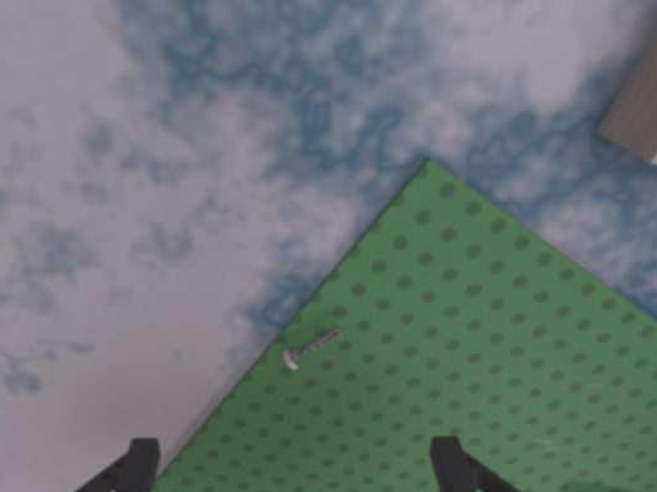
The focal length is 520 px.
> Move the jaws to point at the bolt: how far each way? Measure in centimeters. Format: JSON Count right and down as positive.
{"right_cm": 0.6, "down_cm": -0.6}
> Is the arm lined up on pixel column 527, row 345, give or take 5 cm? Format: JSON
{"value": false}
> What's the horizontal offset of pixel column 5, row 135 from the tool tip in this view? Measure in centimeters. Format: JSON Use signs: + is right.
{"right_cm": -8.1}
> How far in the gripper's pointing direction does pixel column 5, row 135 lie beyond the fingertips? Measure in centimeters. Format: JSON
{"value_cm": 4.1}
